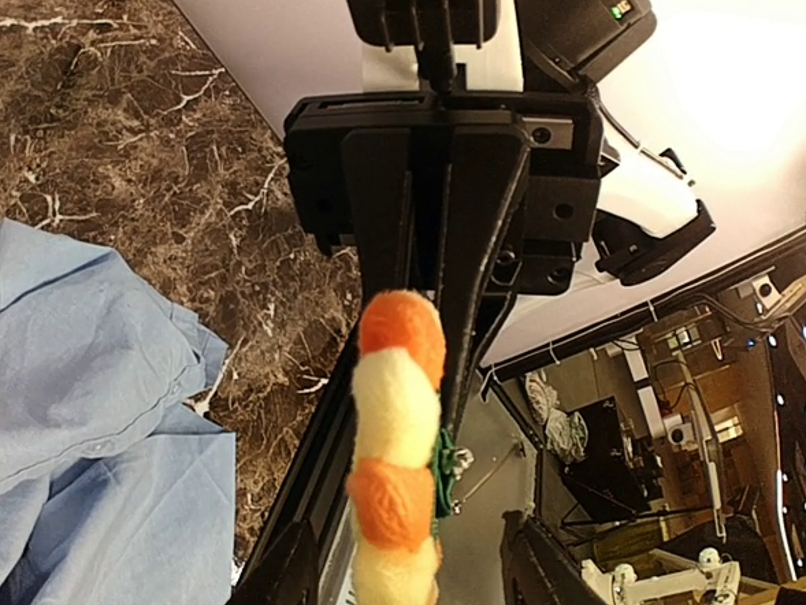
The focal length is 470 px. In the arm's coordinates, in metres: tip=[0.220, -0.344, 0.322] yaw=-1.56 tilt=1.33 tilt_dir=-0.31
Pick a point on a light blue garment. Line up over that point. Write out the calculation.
Light blue garment: pixel (97, 487)
Spot straight below the gripper: (87, 569)
Error right in the image ≈ 0.000 m
Error up in the image ≈ 0.056 m
Image right, in the arm's axes = (cos(yaw), sin(yaw)) = (cos(-1.56), sin(-1.56)) = (0.011, -1.000)
Image up, in the arm's axes = (-sin(yaw), cos(yaw)) = (1.000, 0.011)
Move = error right · image right + error up · image up = 0.000 · (0.011, -1.000) + 0.056 · (1.000, 0.011) = (0.056, 0.001) m
New position = tip + move = (0.220, -0.344) + (0.056, 0.001) = (0.276, -0.343) m
Length of the move = √(0.056² + 0.001²) = 0.056 m
Lined up before the move (within 0.02 m)? 0.056 ≥ 0.02, so no
